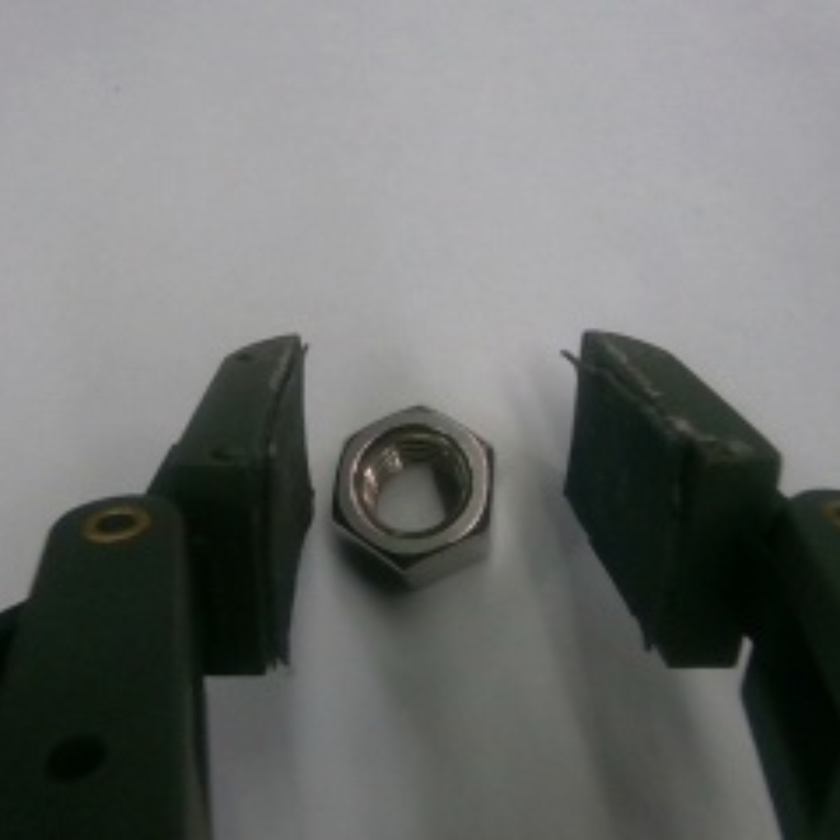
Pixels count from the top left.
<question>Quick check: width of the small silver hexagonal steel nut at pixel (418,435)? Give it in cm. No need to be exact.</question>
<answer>2 centimeters.</answer>
